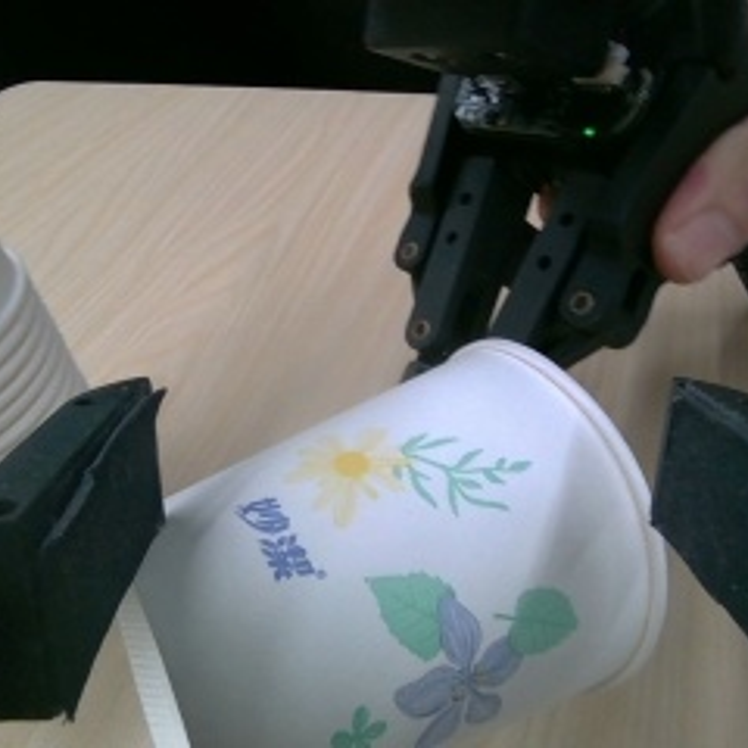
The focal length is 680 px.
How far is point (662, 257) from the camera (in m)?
0.141
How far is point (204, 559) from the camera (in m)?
0.092
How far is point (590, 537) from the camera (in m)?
0.098
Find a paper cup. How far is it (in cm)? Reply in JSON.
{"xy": [400, 581], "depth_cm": 9.6}
